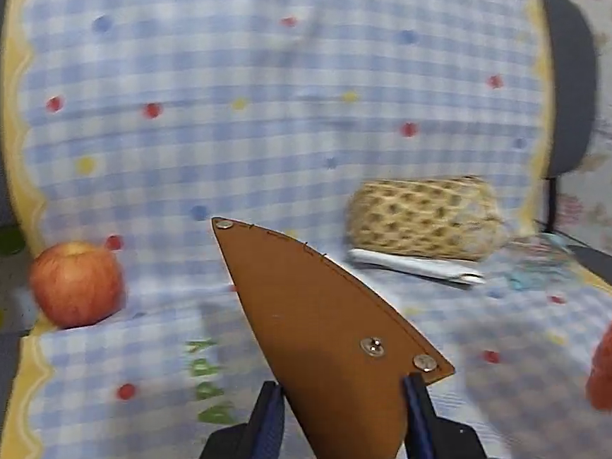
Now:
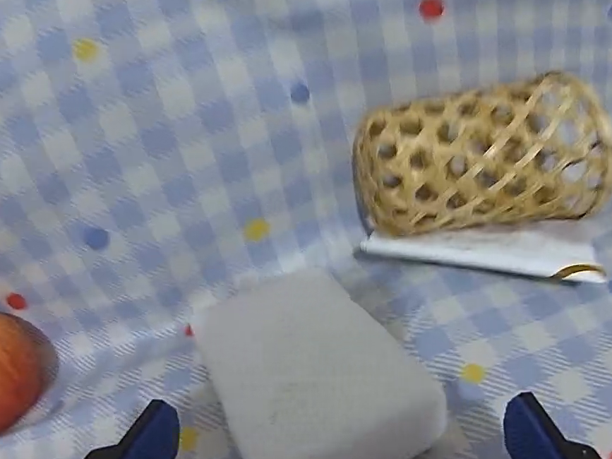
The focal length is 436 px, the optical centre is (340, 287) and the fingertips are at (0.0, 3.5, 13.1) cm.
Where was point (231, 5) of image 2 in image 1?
[310, 105]
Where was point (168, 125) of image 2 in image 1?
[264, 160]
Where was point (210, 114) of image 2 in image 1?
[286, 161]
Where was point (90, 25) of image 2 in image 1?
[245, 91]
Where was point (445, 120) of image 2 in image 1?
[406, 191]
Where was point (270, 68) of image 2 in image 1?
[319, 145]
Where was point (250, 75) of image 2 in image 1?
[310, 146]
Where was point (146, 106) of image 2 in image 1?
[257, 146]
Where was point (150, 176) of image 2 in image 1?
[245, 185]
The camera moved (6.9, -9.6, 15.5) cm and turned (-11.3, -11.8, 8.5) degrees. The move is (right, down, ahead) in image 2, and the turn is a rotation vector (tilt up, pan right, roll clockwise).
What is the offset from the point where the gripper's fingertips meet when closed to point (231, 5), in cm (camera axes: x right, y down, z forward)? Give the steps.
Same point in image 1: (310, 105)
Lens distortion: too large to triangulate
Depth by eye ≈ 17.2 cm
Right of the camera ≈ -5.2 cm
Down from the camera ≈ -13.5 cm
From the fingertips = (right, down, depth) − fingertips = (-5.2, -13.5, 17.2) − (0.0, 3.5, 13.1) = (-5.2, -17.0, 4.1) cm
If I closed now, would that point be between the fingertips? no
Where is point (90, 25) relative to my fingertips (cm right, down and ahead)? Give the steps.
Same point in image 1: (245, 91)
Lens distortion: too large to triangulate
Depth by eye ≈ 14.5 cm
Right of the camera ≈ -11.2 cm
Down from the camera ≈ -11.8 cm
From the fingertips = (right, down, depth) − fingertips = (-11.2, -11.8, 14.5) − (0.0, 3.5, 13.1) = (-11.2, -15.3, 1.4) cm
If I closed now, would that point be between the fingertips? no
